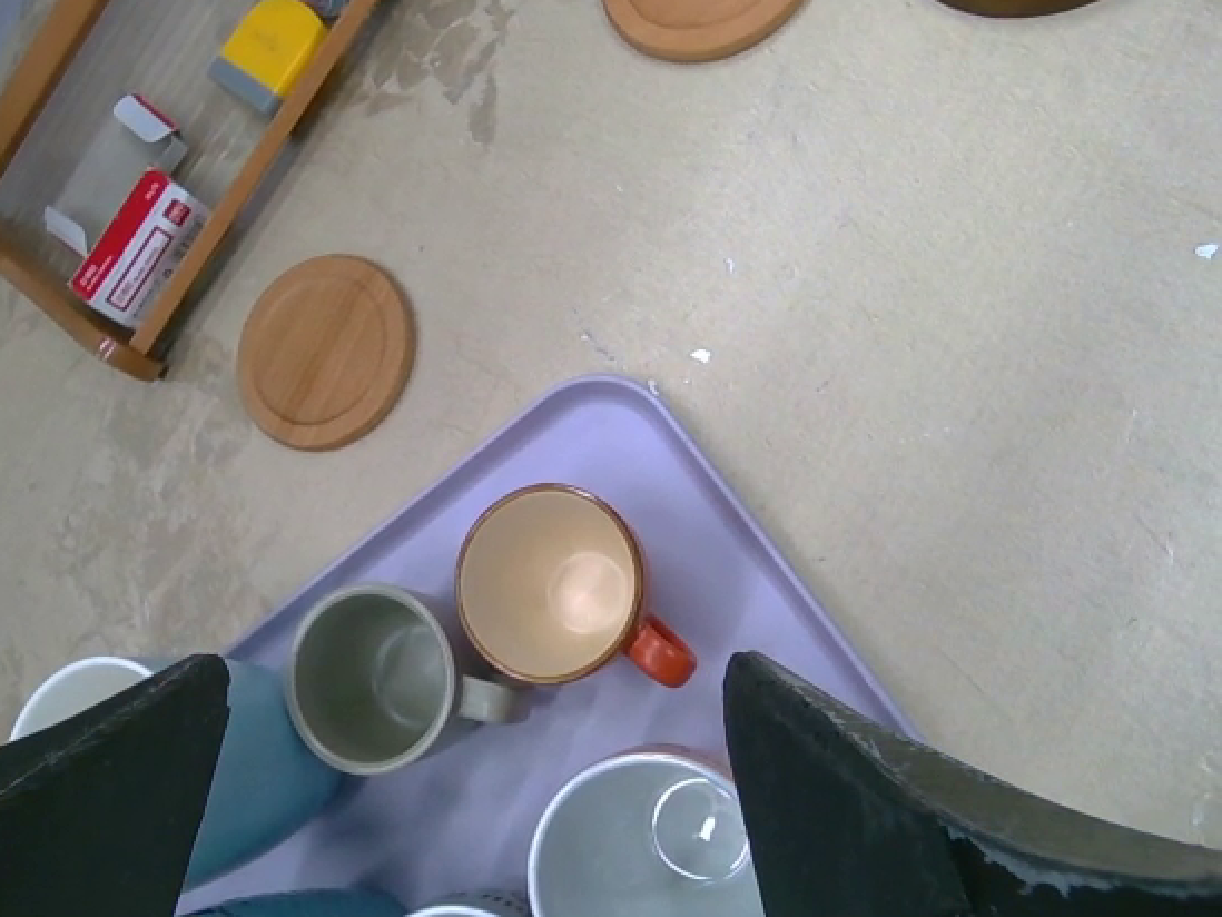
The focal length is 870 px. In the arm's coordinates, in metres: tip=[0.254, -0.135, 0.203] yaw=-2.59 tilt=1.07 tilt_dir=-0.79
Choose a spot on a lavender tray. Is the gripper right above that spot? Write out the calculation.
Lavender tray: at (733, 602)
Going straight down, the gripper lands at: (655, 686)
Offset right in the picture ≈ 0.018 m
Offset up in the picture ≈ 0.030 m
Picture right, in the arm's axes = (cos(yaw), sin(yaw)) = (cos(-2.59), sin(-2.59)) = (-0.852, -0.524)
Picture up, in the arm's axes = (-sin(yaw), cos(yaw)) = (0.524, -0.852)
Move = offset right × picture right + offset up × picture up = 0.018 × (-0.852, -0.524) + 0.030 × (0.524, -0.852) = (0.000, -0.035) m
Goal = tip + move = (0.254, -0.135) + (0.000, -0.035) = (0.254, -0.170) m
Length of the move = √(0.000² + (-0.035)²) = 0.035 m
Lined up (within 0.02 m)? 0.035 ≥ 0.02, so no
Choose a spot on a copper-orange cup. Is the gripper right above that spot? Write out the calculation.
Copper-orange cup: at (553, 582)
Going straight down, the gripper lands at: (655, 686)
Offset right in the picture ≈ -0.046 m
Offset up in the picture ≈ 0.040 m
Picture right, in the arm's axes = (cos(yaw), sin(yaw)) = (cos(-2.59), sin(-2.59)) = (-0.852, -0.524)
Picture up, in the arm's axes = (-sin(yaw), cos(yaw)) = (0.524, -0.852)
Move = offset right × picture right + offset up × picture up = -0.046 × (-0.852, -0.524) + 0.040 × (0.524, -0.852) = (0.060, -0.010) m
Goal = tip + move = (0.254, -0.135) + (0.060, -0.010) = (0.314, -0.145) m
Length of the move = √(0.060² + (-0.010)²) = 0.061 m
Lined up (within 0.02 m)? 0.061 ≥ 0.02, so no
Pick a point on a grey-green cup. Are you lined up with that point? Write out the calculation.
Grey-green cup: at (372, 682)
Going straight down, the gripper lands at: (655, 686)
Offset right in the picture ≈ -0.122 m
Offset up in the picture ≈ 0.004 m
Picture right, in the arm's axes = (cos(yaw), sin(yaw)) = (cos(-2.59), sin(-2.59)) = (-0.852, -0.524)
Picture up, in the arm's axes = (-sin(yaw), cos(yaw)) = (0.524, -0.852)
Move = offset right × picture right + offset up × picture up = -0.122 × (-0.852, -0.524) + 0.004 × (0.524, -0.852) = (0.106, 0.061) m
Goal = tip + move = (0.254, -0.135) + (0.106, 0.061) = (0.360, -0.074) m
Length of the move = √(0.106² + 0.061²) = 0.122 m
Lined up (within 0.02 m)? 0.122 ≥ 0.02, so no
